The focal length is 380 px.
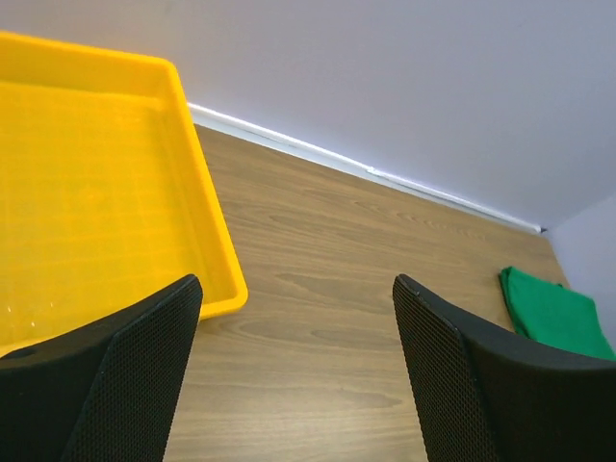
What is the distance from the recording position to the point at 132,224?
1.435 feet

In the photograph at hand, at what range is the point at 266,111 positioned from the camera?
618mm

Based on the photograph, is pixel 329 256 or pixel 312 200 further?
pixel 312 200

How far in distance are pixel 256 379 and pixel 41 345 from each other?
0.361 meters

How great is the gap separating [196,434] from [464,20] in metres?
0.604

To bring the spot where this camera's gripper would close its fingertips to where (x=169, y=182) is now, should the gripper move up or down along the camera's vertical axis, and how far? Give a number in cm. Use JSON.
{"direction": "up", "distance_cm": 8.7}

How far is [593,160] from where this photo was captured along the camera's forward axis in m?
0.768

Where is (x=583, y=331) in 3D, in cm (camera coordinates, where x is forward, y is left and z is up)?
(75.0, -55.0, -19.2)

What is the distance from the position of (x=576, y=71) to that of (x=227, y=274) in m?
0.621

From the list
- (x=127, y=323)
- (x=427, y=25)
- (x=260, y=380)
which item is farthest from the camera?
(x=427, y=25)

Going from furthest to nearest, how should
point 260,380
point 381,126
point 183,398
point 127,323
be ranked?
point 381,126, point 260,380, point 183,398, point 127,323

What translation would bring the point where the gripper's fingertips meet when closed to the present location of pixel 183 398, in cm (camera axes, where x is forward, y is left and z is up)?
(22.3, 12.1, -14.6)

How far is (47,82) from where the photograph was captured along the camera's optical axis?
0.470 m

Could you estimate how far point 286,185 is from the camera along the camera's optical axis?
595 millimetres

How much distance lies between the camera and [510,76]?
590 millimetres

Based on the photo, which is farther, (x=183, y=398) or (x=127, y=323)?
(x=183, y=398)

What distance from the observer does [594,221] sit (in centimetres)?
88.7

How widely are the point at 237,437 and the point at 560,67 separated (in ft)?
2.263

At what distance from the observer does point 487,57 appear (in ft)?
1.839

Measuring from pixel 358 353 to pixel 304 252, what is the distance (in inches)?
6.17

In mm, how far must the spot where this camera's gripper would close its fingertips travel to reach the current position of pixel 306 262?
386

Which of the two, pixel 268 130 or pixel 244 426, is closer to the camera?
pixel 244 426

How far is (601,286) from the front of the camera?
0.838 meters

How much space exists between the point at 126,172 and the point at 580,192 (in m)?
0.933

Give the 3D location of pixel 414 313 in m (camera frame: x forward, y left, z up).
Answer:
(0.120, -0.033, -0.025)

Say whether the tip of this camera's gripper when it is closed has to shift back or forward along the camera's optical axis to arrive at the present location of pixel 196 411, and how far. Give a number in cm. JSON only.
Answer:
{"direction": "forward", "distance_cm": 22.3}

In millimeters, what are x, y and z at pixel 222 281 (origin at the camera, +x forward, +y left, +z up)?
(419, 98, -50)
